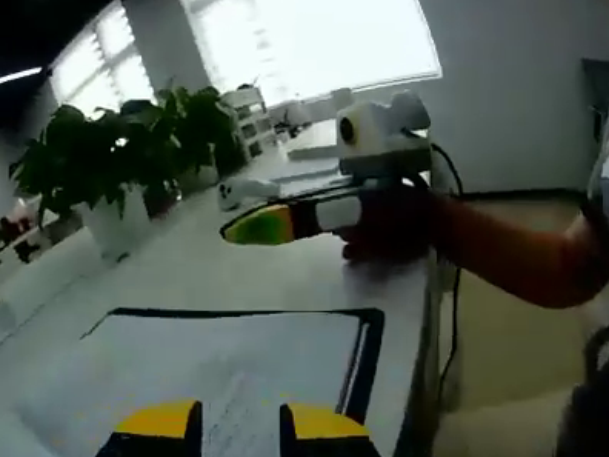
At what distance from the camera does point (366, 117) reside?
0.917 ft

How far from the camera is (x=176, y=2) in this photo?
6.982 ft

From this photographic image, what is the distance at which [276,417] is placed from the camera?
16.7 centimetres

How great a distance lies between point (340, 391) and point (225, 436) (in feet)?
0.24

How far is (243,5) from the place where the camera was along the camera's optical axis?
6.907 ft

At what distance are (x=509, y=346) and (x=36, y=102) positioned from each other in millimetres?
5443

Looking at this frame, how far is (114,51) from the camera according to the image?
2545 mm

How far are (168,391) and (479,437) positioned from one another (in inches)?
14.33

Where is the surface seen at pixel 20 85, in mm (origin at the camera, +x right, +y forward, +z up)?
(-3644, 2813, 2107)

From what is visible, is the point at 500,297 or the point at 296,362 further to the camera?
the point at 500,297

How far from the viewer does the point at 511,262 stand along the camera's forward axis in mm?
256

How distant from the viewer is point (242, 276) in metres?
0.36

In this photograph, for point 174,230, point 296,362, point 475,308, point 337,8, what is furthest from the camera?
point 337,8

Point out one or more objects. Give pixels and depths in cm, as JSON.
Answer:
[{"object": "white table", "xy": [188, 271], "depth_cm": 40.8}, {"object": "document", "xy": [203, 383], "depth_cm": 20.3}]

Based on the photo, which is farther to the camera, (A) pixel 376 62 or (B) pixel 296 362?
(A) pixel 376 62

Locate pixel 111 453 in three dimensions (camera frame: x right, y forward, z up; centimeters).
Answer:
(-4.6, 5.7, -5.7)

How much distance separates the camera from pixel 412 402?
16.6 centimetres

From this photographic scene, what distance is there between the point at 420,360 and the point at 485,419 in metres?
0.25
